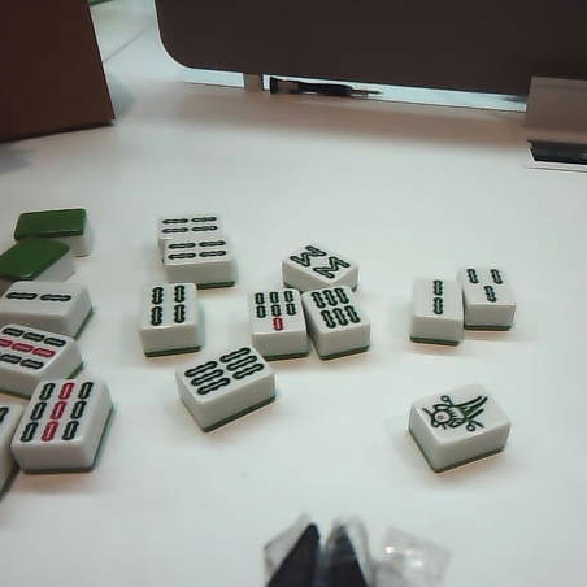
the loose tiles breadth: 2 inches
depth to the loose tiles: 12 inches
